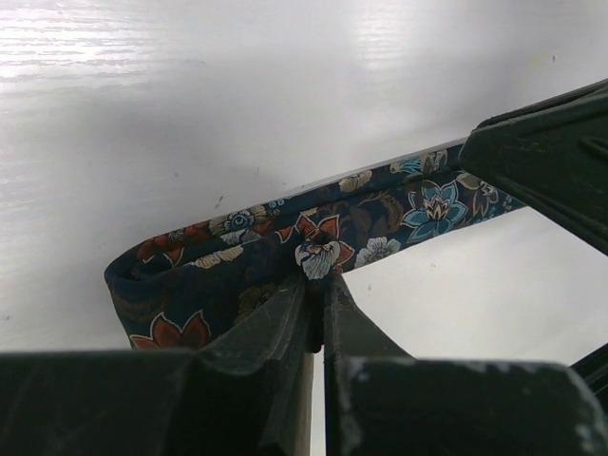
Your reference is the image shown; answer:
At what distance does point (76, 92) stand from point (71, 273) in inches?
2.35

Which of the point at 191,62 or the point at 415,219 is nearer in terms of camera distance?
the point at 191,62

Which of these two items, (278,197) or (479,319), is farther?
(479,319)

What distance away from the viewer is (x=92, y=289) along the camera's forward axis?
0.150m

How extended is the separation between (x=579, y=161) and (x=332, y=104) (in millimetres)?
98

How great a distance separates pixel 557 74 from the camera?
24.0 cm

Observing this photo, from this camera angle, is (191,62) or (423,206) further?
(423,206)

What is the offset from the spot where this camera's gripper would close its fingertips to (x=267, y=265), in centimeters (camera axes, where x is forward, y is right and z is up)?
(0.2, -1.9, 0.5)

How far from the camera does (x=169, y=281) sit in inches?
5.23

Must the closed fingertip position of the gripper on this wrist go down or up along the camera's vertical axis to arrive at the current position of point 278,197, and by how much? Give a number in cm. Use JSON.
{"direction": "up", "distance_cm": 3.1}

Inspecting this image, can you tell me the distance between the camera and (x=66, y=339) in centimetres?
15.0

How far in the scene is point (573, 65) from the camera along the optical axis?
24.5 cm

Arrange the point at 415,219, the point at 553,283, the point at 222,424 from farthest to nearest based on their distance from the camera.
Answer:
the point at 553,283 → the point at 415,219 → the point at 222,424

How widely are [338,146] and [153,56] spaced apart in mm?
80

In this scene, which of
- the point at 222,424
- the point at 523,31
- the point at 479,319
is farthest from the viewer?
the point at 479,319

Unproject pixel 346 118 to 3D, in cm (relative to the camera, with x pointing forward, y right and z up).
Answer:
(18.1, 1.9, 4.8)

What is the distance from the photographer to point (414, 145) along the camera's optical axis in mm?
202

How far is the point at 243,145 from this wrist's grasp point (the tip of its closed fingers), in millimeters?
60

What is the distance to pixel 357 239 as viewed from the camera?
173mm

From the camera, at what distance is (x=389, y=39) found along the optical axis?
0.182 m

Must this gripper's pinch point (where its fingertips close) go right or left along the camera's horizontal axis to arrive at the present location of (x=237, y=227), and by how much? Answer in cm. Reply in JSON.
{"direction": "left", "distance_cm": 3.1}

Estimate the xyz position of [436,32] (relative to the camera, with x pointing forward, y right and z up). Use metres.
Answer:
(0.193, 0.063, 0.093)

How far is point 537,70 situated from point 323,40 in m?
0.143

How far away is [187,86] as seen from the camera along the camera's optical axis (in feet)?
0.489

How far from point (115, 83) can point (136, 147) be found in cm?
2.1

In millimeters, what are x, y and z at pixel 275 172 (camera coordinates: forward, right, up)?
(171, -11, 23)

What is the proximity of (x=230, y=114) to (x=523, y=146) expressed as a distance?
103 mm
